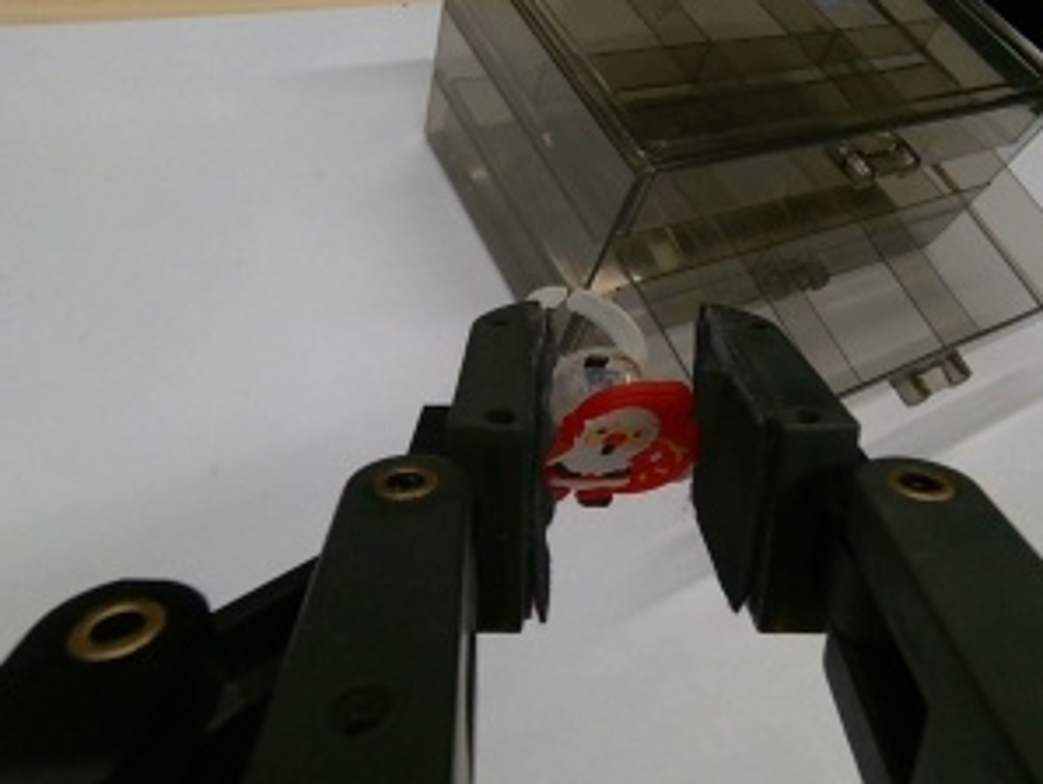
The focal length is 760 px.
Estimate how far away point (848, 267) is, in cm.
36.7
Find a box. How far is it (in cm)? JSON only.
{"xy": [827, 113], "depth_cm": 26.2}
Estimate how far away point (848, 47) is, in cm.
34.6
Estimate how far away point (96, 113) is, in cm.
31.0
